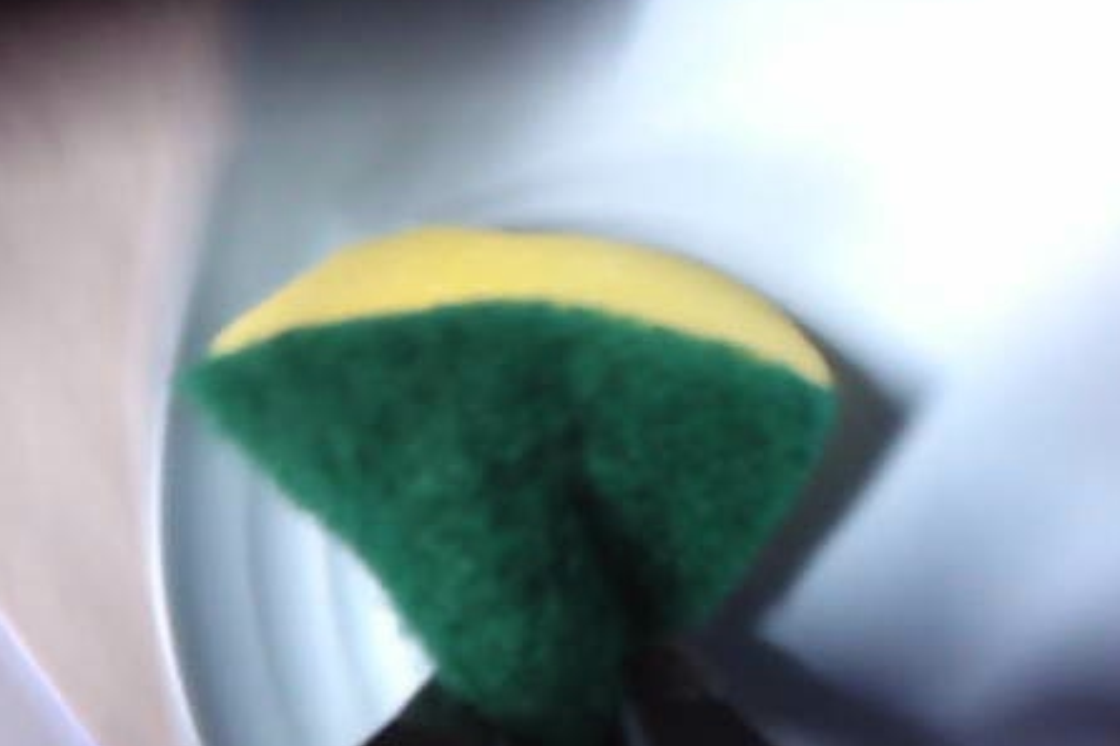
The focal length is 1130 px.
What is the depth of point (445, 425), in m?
0.099
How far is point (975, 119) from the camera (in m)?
0.107
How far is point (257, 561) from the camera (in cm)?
17.0
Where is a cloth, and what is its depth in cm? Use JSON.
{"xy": [521, 483], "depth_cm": 9.9}
